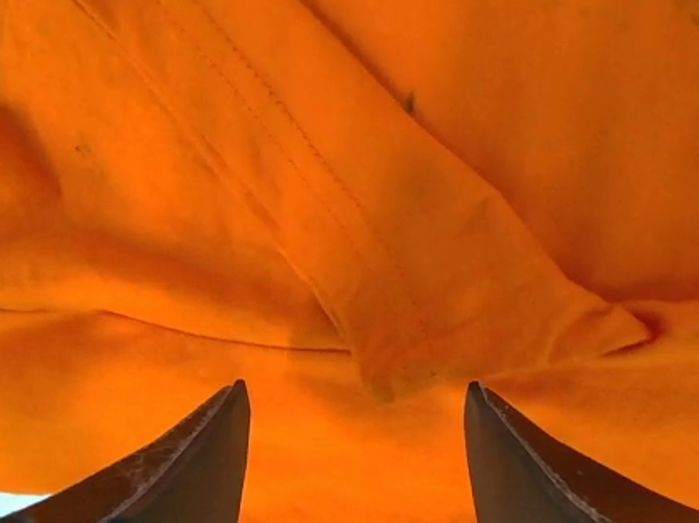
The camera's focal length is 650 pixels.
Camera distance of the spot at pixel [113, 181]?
Depth: 0.174 m.

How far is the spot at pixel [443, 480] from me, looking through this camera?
About 0.176 m.

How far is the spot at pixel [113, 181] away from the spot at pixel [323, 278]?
That's roughly 0.062 m.

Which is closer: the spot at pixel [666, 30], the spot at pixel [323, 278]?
That would be the spot at pixel [666, 30].

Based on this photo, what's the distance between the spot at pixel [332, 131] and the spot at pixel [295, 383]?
Around 0.068 m, point to point.

